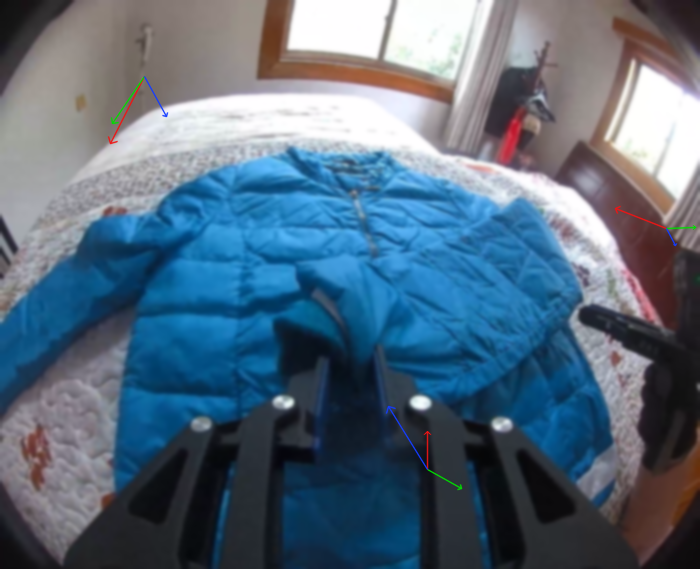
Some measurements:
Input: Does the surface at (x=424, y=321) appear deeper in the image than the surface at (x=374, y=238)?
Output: No.
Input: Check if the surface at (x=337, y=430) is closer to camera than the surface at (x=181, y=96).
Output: Yes.
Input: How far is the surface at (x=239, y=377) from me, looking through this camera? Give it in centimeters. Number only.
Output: 16.2
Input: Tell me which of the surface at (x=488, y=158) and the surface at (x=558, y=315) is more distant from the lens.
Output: surface at (x=488, y=158)
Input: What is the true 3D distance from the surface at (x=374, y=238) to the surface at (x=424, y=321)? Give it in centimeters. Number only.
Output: 14.7
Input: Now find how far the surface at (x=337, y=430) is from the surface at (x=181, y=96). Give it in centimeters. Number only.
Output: 194.0
